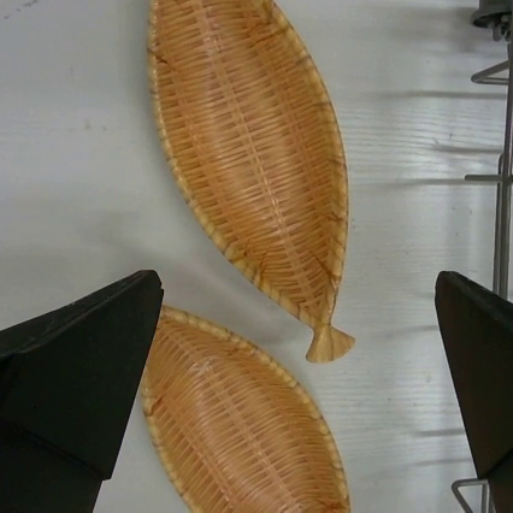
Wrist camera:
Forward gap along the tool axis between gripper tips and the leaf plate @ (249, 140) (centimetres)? Estimated 16.1 cm.
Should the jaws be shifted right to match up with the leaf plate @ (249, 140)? No.
